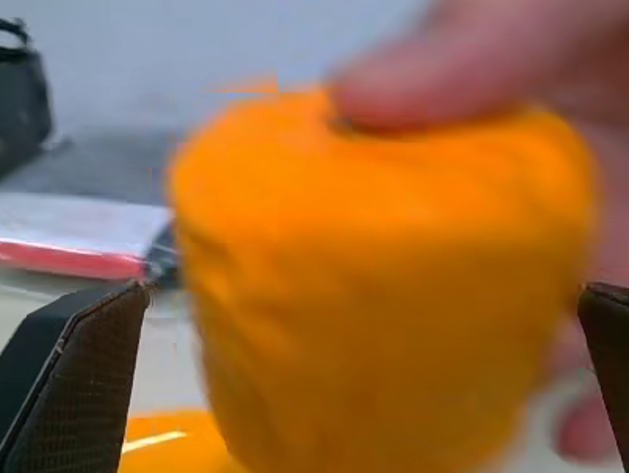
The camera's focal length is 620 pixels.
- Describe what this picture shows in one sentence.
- A person's hand holds a blurry, soft-looking orange object up close between the two dark jaws of a gripper, with a few other items on a pale surface behind it.
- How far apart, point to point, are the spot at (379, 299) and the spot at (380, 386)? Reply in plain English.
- They're about 15 millimeters apart.
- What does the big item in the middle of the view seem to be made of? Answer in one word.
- Fabric
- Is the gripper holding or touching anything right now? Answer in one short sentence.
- The gripper's jaws are open, and it doesn't appear to be gripping anything yet.
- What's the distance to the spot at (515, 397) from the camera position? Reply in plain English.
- Maybe 100 millimeters.
